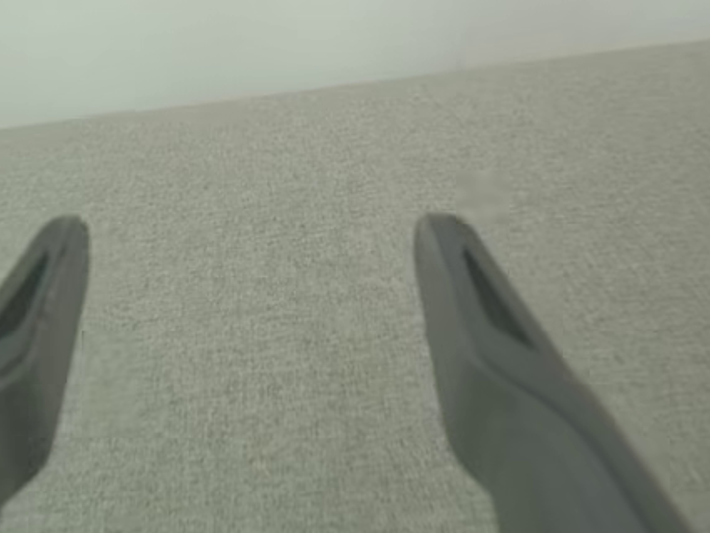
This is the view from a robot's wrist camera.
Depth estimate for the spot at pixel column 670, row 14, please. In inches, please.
23.9 in
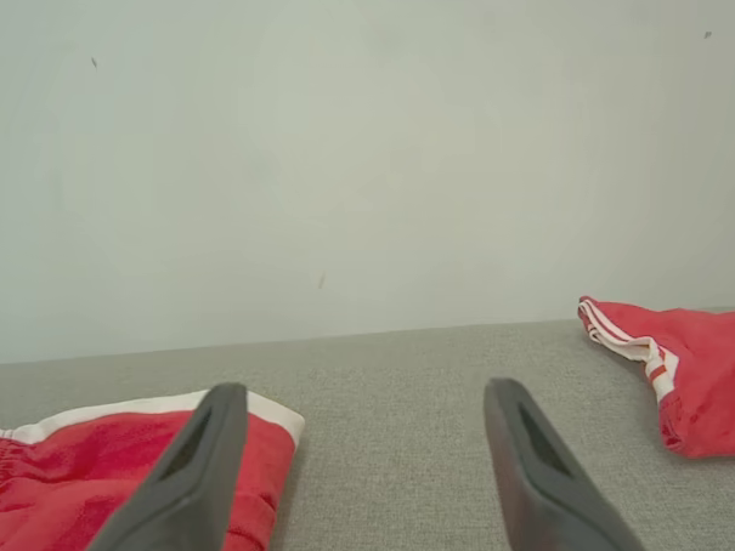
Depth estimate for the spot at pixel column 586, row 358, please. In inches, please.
16.0 in
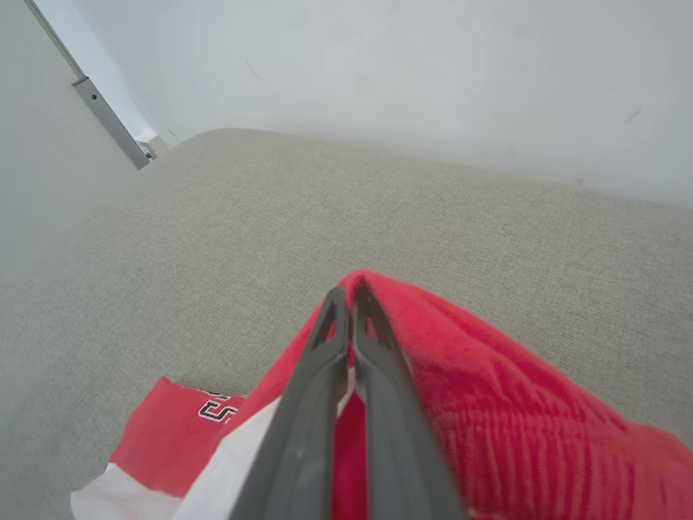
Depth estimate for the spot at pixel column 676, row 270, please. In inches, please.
8.9 in
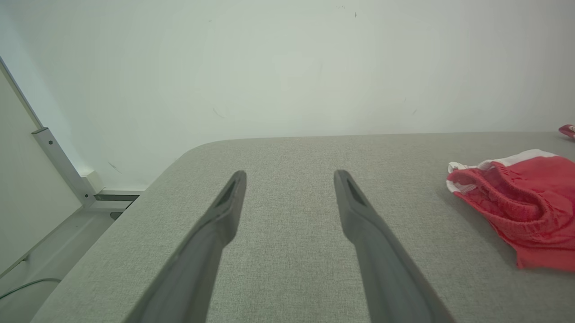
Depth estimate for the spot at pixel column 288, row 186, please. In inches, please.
13.7 in
